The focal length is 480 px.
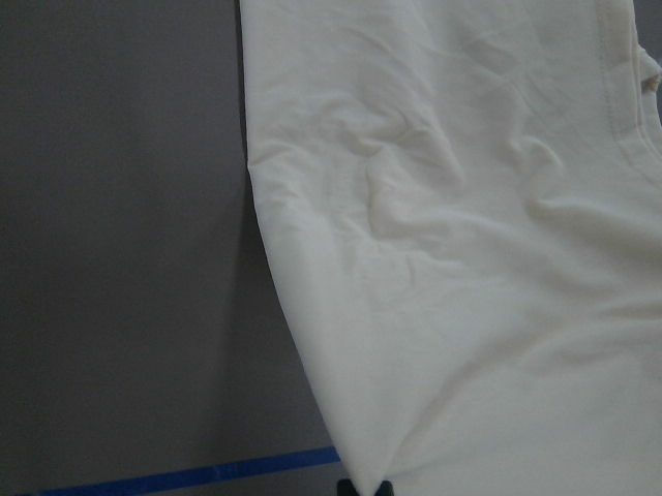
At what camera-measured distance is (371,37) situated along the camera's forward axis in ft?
0.984

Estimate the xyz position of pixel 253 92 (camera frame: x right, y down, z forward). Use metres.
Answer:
(-0.046, -0.094, 0.285)

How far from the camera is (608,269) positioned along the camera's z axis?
33.9 centimetres

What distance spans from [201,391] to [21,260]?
0.124m

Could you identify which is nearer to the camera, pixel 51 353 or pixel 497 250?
pixel 51 353

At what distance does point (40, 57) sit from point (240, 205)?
5.35 inches

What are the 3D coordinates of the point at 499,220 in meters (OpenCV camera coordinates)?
(0.113, -0.020, 0.324)

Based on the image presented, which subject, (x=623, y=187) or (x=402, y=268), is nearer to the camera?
(x=402, y=268)

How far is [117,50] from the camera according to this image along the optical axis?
0.901ft

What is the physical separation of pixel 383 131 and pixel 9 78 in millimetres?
214

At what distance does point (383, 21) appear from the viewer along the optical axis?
302 millimetres

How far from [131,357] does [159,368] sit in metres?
0.017

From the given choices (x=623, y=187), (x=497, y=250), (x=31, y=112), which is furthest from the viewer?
(x=623, y=187)

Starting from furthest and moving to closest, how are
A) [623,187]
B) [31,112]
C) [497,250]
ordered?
[623,187]
[497,250]
[31,112]

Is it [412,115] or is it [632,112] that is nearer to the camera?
[412,115]

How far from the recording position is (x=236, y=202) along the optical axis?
0.946 feet

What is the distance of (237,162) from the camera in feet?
0.949

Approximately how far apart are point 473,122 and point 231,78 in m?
0.159

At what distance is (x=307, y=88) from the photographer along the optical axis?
0.954 ft

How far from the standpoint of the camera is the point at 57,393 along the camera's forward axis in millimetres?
268

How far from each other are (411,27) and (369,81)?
46mm

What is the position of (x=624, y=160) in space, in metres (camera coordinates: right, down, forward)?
(0.212, -0.065, 0.347)

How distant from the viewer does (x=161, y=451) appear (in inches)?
10.93
